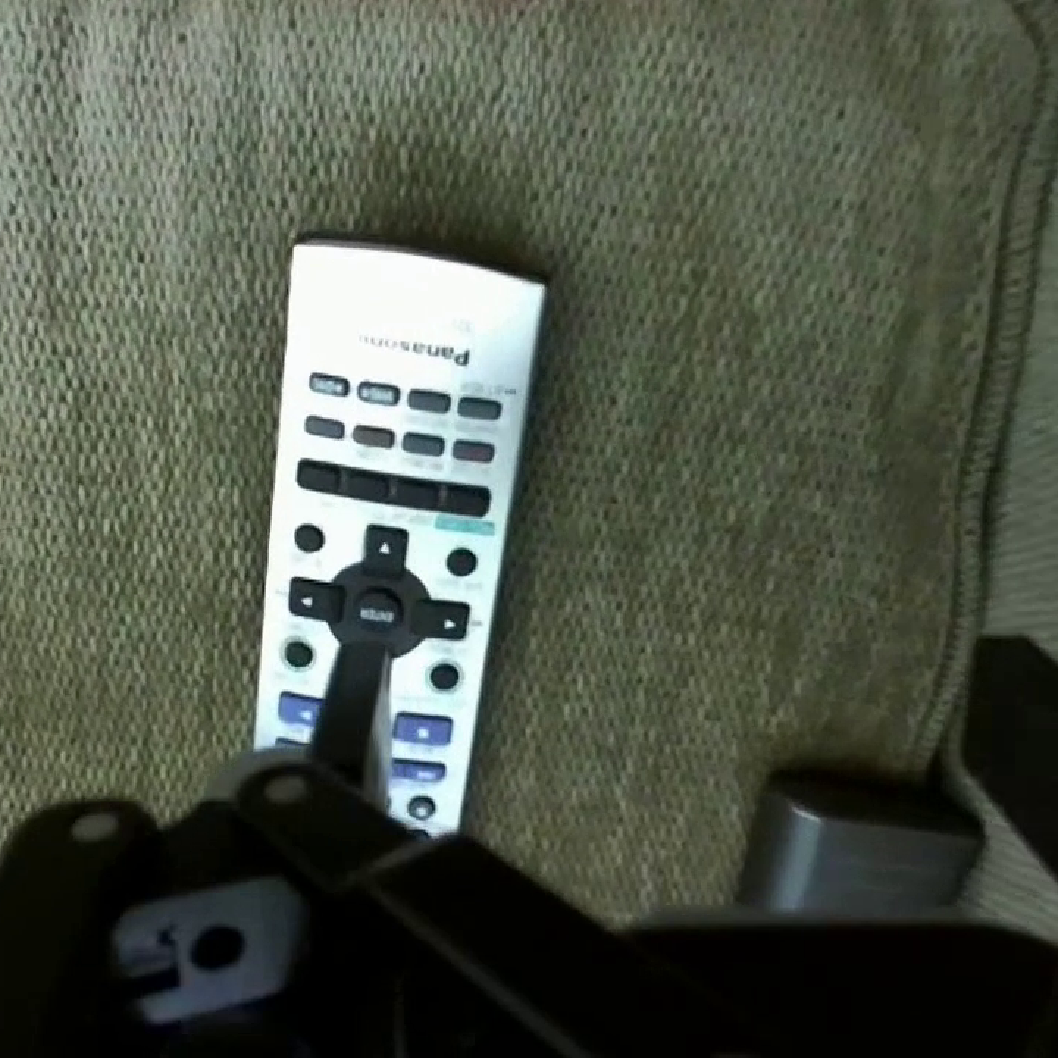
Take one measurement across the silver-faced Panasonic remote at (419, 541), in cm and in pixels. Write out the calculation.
Actual size ≈ 5.0 cm
Endpoints: (271, 520), (502, 553)
Apparent size = sqrt((502 - 271)^2 + (553 - 520)^2) = 233 px
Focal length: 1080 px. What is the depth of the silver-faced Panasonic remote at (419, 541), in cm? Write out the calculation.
Depth = focal length * actual size / apparent size = 1080 * 5.0 / 233 = 23.2 cm
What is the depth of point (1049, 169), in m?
0.224
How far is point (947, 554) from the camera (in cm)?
25.1
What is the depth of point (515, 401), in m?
0.223
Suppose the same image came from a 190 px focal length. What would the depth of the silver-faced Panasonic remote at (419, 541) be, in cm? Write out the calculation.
Depth = focal length * actual size / apparent size = 190 * 5.0 / 233 = 4.1 cm
